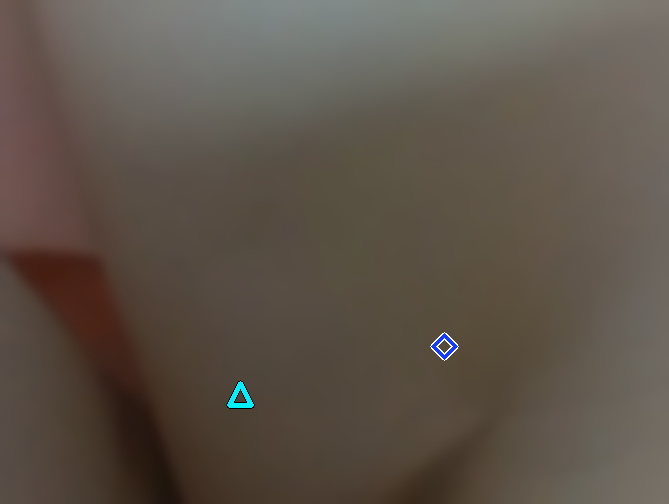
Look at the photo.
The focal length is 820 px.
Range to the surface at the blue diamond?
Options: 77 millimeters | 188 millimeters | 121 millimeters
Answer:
121 millimeters
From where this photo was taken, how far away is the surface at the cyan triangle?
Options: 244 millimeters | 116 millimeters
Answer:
116 millimeters
